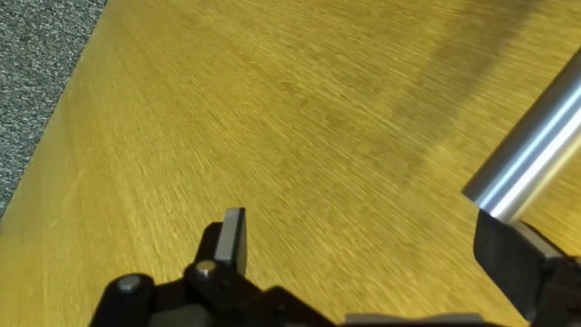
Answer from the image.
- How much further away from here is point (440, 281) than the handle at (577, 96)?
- about 2.9 in
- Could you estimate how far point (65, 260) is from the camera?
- about 22.5 in
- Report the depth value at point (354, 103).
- about 10.5 in
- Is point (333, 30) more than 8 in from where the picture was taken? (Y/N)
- Y
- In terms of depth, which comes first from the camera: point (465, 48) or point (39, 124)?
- point (465, 48)
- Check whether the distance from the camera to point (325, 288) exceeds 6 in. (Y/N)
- Y
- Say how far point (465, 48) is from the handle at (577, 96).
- about 4.5 in
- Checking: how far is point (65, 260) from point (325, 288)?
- about 18.8 in
